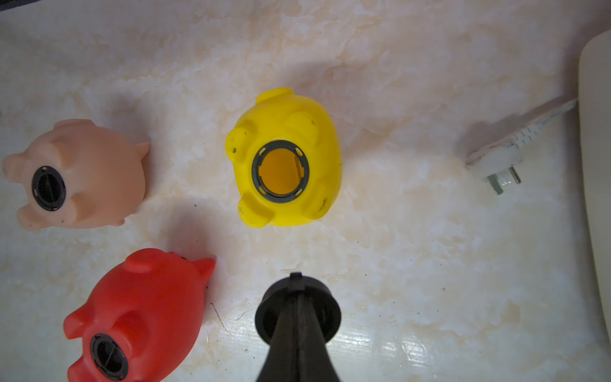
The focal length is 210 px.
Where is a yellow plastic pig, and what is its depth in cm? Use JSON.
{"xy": [324, 156], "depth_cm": 16.8}
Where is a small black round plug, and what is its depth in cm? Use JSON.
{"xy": [269, 317], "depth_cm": 9.5}
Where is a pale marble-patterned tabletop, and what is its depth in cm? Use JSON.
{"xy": [412, 265], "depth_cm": 22.8}
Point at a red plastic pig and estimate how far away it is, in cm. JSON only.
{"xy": [148, 298], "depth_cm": 19.2}
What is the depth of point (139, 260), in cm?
20.9
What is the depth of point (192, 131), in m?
0.301
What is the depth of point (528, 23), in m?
0.224
